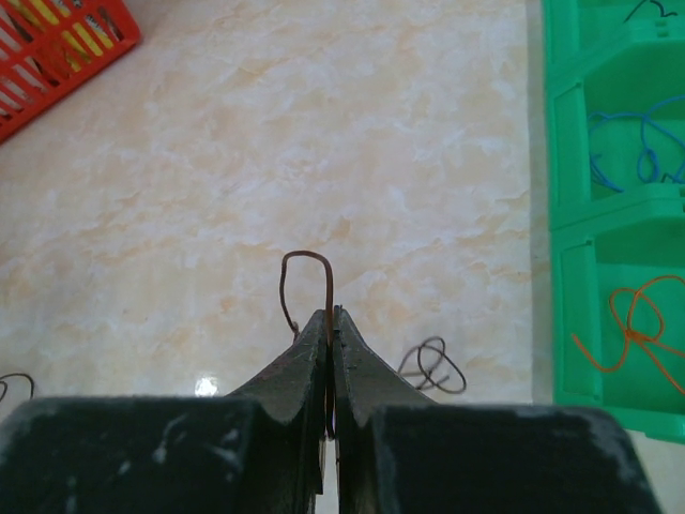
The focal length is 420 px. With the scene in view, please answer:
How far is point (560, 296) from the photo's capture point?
10.37 inches

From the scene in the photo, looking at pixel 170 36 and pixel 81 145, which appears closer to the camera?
pixel 81 145

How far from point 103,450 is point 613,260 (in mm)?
330

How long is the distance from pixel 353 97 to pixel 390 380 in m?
0.352

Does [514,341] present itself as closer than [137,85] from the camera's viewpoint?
Yes

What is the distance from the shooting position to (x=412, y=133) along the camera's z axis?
14.37 inches

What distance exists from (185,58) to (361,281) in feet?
1.069

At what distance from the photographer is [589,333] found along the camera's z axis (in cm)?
24.3

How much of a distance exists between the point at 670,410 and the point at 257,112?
0.401 meters

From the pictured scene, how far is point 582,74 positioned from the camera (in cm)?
29.4

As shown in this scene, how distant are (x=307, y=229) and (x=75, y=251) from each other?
0.750ft

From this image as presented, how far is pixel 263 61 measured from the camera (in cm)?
42.9

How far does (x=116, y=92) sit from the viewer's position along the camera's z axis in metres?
0.458

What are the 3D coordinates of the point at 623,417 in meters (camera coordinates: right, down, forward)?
(0.147, 0.082, 0.217)

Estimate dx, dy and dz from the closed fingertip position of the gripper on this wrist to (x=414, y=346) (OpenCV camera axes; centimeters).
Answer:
(5.6, 4.2, 15.5)

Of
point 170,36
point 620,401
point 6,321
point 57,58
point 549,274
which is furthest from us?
point 170,36

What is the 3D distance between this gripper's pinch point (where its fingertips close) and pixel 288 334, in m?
0.184

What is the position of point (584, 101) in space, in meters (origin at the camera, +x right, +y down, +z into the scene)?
(0.184, -0.121, 0.314)

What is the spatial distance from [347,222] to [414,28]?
0.699 ft

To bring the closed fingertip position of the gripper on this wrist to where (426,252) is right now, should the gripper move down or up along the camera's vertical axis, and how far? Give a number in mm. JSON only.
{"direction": "up", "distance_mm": 27}

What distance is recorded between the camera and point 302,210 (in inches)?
14.19

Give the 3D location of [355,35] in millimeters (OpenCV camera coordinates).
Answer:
(14, -224, 416)

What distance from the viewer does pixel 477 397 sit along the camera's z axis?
284mm

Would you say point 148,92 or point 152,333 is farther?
point 148,92

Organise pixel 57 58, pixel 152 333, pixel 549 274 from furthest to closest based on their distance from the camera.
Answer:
1. pixel 57 58
2. pixel 152 333
3. pixel 549 274

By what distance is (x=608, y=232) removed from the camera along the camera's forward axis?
25.0 cm

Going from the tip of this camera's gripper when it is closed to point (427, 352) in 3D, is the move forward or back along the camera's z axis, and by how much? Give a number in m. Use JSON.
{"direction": "forward", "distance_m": 0.152}
